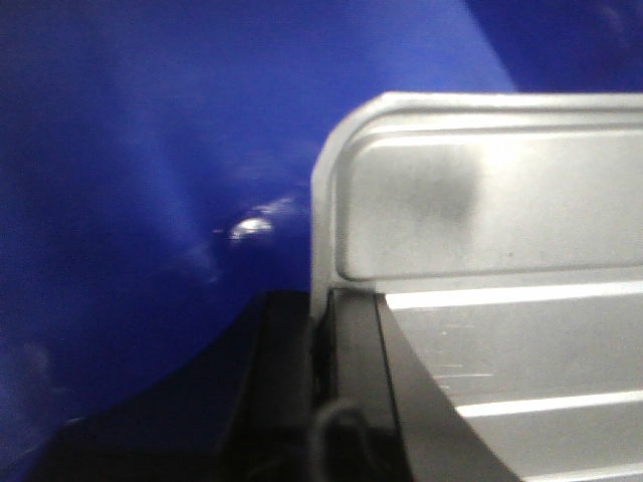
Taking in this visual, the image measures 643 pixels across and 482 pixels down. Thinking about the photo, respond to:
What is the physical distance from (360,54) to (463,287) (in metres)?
0.233

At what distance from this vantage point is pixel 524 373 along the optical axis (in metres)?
0.147

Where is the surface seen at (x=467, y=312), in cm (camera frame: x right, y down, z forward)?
(4.3, 2.6, 13.6)

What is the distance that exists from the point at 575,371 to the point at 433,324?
0.051m

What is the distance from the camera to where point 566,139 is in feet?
0.380

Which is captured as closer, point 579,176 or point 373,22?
point 579,176

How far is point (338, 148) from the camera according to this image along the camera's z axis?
10.2cm

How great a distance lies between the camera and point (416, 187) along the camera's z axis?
0.113m

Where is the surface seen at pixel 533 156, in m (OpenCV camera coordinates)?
(0.052, -0.015, 0.117)

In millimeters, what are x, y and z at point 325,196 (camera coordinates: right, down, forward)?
(3, -5, 104)

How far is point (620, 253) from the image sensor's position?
133 mm

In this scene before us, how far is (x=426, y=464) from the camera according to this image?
0.060 m

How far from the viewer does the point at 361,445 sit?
0.067 m

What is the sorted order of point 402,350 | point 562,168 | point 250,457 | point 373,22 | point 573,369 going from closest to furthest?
point 250,457 → point 402,350 → point 562,168 → point 573,369 → point 373,22

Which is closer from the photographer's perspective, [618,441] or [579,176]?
[579,176]

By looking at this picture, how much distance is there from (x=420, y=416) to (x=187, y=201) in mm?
230

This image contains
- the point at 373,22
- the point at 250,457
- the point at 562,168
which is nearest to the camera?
the point at 250,457

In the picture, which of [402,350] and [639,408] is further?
[639,408]

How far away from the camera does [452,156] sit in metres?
0.112

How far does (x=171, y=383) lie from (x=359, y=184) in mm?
58

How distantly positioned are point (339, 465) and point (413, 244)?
2.50 inches

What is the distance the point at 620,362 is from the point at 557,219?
2.30 inches

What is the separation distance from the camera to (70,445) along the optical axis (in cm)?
5.3
